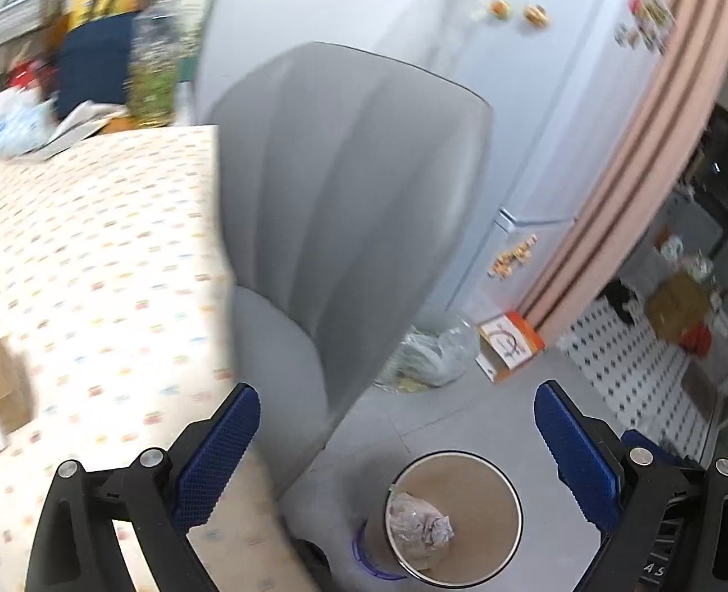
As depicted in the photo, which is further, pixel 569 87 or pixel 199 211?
pixel 569 87

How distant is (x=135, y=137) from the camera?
364 mm

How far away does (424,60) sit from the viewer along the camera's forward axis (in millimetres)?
894

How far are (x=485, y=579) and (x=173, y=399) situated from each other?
49.9 centimetres

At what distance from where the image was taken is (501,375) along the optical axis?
115.1 cm

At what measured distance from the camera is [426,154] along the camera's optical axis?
0.385 metres

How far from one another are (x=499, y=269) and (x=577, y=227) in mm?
402

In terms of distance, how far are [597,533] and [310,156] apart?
138.5cm

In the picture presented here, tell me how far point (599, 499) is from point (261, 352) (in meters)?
0.545

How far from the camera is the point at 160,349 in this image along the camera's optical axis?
193 mm

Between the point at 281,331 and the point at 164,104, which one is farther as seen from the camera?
the point at 281,331

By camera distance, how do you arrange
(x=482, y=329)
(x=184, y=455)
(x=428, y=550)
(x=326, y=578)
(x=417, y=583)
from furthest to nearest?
1. (x=482, y=329)
2. (x=417, y=583)
3. (x=428, y=550)
4. (x=326, y=578)
5. (x=184, y=455)

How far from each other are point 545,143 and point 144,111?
839 millimetres

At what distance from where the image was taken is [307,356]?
57.0 cm

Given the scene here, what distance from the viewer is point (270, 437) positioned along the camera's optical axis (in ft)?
1.493

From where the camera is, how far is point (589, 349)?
4.790 ft

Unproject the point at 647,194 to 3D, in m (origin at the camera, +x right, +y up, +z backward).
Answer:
(0.904, 0.326, -0.798)

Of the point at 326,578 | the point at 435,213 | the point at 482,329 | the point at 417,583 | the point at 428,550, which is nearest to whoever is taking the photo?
the point at 326,578

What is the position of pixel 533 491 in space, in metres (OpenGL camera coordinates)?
(0.533, -0.639, -0.889)

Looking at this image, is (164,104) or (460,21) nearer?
(164,104)

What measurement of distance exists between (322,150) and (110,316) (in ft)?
1.294

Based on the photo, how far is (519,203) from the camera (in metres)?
0.804

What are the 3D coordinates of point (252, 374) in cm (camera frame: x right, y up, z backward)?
(-17.8, -12.4, -51.9)
